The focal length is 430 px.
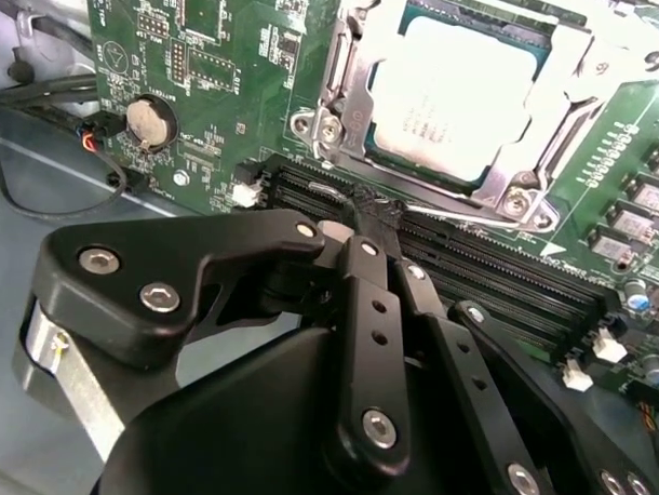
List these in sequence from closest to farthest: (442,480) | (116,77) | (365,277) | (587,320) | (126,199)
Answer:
(442,480), (365,277), (587,320), (116,77), (126,199)

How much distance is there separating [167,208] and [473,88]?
14.9cm

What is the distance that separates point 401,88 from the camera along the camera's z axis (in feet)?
0.44

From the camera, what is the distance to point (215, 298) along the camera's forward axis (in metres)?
0.10

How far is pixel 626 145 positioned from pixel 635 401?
116 millimetres

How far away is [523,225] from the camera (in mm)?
152

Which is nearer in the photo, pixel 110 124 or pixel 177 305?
pixel 177 305

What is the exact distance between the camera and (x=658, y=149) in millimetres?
125

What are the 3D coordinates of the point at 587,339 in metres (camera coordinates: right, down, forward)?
(0.095, 0.034, 0.156)

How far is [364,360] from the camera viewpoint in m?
0.07

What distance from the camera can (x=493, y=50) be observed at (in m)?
0.12

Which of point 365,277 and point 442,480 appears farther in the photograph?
point 365,277

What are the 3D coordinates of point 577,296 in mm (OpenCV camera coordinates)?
(93, 18, 159)

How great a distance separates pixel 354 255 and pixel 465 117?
0.06 metres

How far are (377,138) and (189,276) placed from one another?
0.09m

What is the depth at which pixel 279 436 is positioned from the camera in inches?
2.46

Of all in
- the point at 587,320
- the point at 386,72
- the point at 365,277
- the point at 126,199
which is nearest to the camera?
the point at 365,277

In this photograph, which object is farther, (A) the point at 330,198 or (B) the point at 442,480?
(A) the point at 330,198

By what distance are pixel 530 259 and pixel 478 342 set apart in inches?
2.61

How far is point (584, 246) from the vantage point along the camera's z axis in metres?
0.15

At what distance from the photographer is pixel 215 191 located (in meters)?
0.20

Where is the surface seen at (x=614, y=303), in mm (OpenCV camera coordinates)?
(102, 20, 152)

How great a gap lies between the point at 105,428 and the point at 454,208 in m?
0.13
